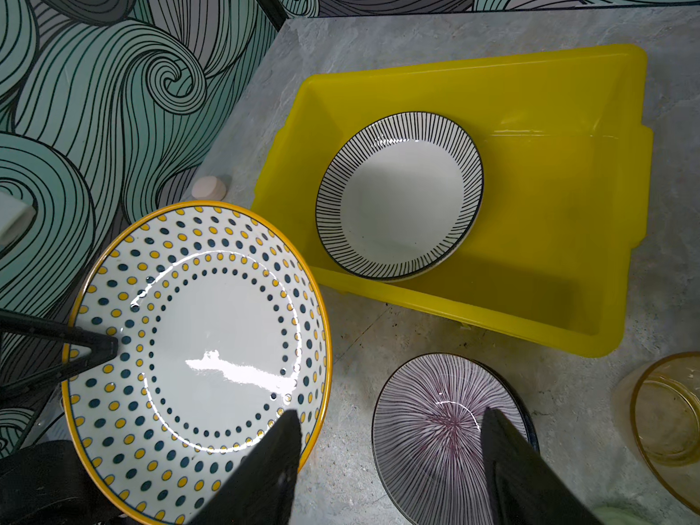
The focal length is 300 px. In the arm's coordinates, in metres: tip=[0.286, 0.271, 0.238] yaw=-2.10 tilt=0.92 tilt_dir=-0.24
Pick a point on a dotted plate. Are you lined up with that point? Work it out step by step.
Dotted plate: at (200, 287)
Spot straight below the gripper: (463, 402)
Offset right in the picture ≈ -0.182 m
Offset up in the picture ≈ 0.081 m
Picture right, in the arm's axes = (cos(yaw), sin(yaw)) = (cos(-2.10), sin(-2.10)) = (-0.505, -0.863)
Picture up, in the arm's axes = (-sin(yaw), cos(yaw)) = (0.863, -0.505)
Move = offset right × picture right + offset up × picture up = -0.182 × (-0.505, -0.863) + 0.081 × (0.863, -0.505) = (0.162, 0.116) m
Goal = tip + move = (0.286, 0.271) + (0.162, 0.116) = (0.448, 0.387) m
Distance to move = √(0.162² + 0.116²) = 0.199 m
Lined up (within 0.02 m)? 0.199 ≥ 0.02, so no
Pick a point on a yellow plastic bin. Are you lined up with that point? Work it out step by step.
Yellow plastic bin: at (532, 279)
Spot straight below the gripper: (463, 402)
Offset right in the picture ≈ 0.074 m
Offset up in the picture ≈ 0.106 m
Picture right, in the arm's axes = (cos(yaw), sin(yaw)) = (cos(-2.10), sin(-2.10)) = (-0.505, -0.863)
Picture up, in the arm's axes = (-sin(yaw), cos(yaw)) = (0.863, -0.505)
Move = offset right × picture right + offset up × picture up = 0.074 × (-0.505, -0.863) + 0.106 × (0.863, -0.505) = (0.054, -0.117) m
Goal = tip + move = (0.286, 0.271) + (0.054, -0.117) = (0.340, 0.154) m
Distance to move = √(0.054² + (-0.117)²) = 0.129 m
Lined up (within 0.02 m)? 0.129 ≥ 0.02, so no
